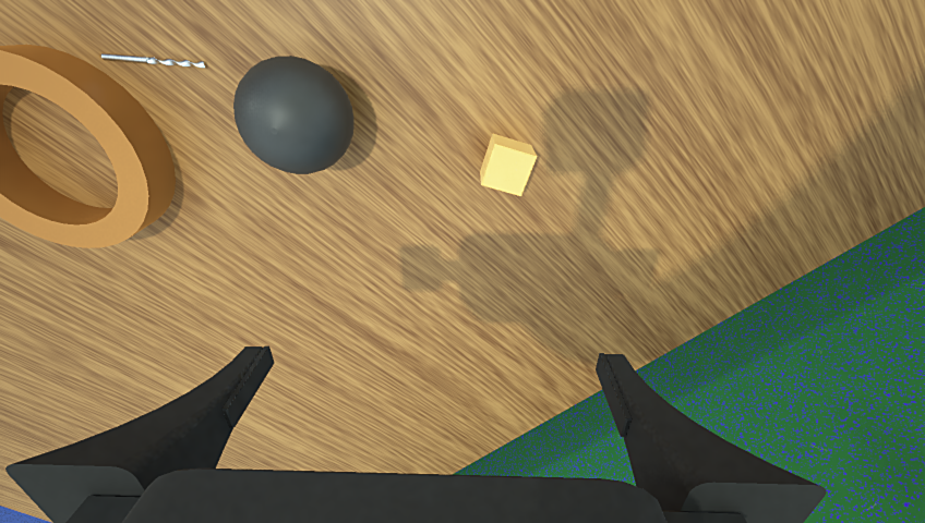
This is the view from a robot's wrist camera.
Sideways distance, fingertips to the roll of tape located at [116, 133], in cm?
left: 17.2 cm

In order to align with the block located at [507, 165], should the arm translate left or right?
right

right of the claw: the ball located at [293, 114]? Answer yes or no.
no

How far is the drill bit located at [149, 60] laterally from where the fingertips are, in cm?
left: 15.7 cm

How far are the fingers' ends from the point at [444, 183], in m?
0.144 m

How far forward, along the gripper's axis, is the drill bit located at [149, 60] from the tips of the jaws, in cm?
13.7 cm

